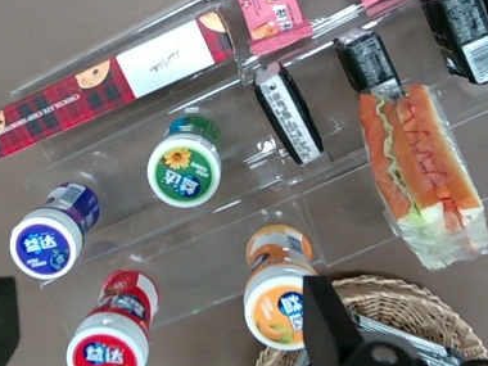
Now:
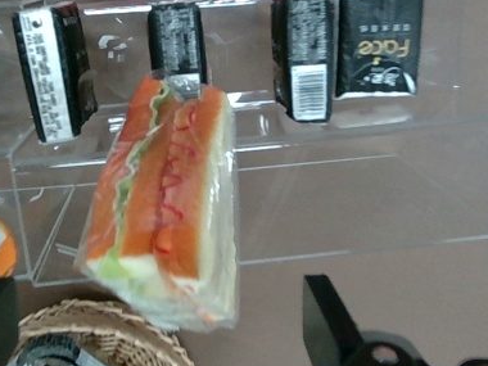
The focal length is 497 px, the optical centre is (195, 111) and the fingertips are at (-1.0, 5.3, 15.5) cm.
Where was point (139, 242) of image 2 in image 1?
[428, 197]
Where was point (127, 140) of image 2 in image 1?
[375, 141]
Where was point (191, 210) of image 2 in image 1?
[450, 168]
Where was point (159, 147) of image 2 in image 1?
[399, 137]
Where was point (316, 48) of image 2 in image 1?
[476, 27]
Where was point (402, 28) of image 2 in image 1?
out of view
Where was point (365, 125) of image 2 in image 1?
out of view
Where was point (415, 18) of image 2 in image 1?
out of view
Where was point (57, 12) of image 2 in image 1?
[282, 74]
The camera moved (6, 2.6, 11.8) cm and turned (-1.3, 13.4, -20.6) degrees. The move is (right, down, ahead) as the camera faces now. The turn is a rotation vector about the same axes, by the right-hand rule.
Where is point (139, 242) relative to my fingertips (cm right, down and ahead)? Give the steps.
Match in image 1: (428, 197)
Lens distortion: small
With the camera's turn undone = (428, 197) rotated by (1.3, -13.4, 20.6) degrees = (261, 231)
Shift in x = 261 − 139 = 122 px
Pixels from centre = 261 − 195 = 66 px
Depth = (focal length × move right − pixels from centre × move ahead) / shift = (497 × 6 − 66 × 11.8) / 122 = (2982 − 778.8) / 122 = 2203.2 / 122 = 18.1 cm
Right of the camera = (x − centre x) × depth / focal length = (139 − 195) × 18.1 / 497 = -2.0 cm
Down from the camera = (y − centre y) × depth / focal length = (242 − 111) × 18.1 / 497 = 4.8 cm
Offset = (right, down, depth) − fingertips = (-2.0, 4.8, 18.1) − (-1.0, 5.3, 15.5) = (-1.0, -0.5, 2.6) cm
Between the fingers? no
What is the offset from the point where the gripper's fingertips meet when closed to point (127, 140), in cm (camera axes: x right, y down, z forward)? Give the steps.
Match in image 1: (375, 141)
Lens distortion: small
With the camera's turn undone = (375, 141) rotated by (1.3, -13.4, 20.6) degrees = (235, 167)
Shift in x = 235 − 127 = 108 px
Pixels from centre = 235 − 195 = 40 px
Depth = (focal length × move right − pixels from centre × move ahead) / shift = (497 × 6 − 40 × 11.8) / 108 = (2982 − 472) / 108 = 2510 / 108 = 23.2 cm
Right of the camera = (x − centre x) × depth / focal length = (127 − 195) × 23.2 / 497 = -3.2 cm
Down from the camera = (y − centre y) × depth / focal length = (140 − 111) × 23.2 / 497 = 1.4 cm
Offset = (right, down, depth) − fingertips = (-3.2, 1.4, 23.2) − (-1.0, 5.3, 15.5) = (-2.2, -3.9, 7.7) cm
Between the fingers? no
